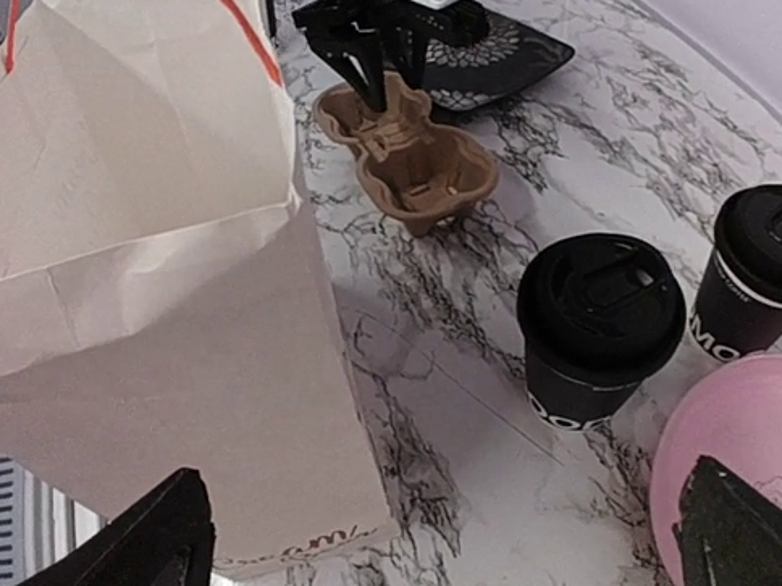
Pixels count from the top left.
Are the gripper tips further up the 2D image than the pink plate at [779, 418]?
No.

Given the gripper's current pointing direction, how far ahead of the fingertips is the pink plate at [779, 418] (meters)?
Roughly 0.166 m.

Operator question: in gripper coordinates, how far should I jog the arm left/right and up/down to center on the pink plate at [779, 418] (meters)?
Right: 0.233 m / down: 0.172 m.

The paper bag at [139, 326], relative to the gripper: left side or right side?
Left.

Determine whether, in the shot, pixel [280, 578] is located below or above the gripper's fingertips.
Below.

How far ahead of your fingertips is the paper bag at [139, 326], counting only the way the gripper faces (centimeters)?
Roughly 2.3 cm.

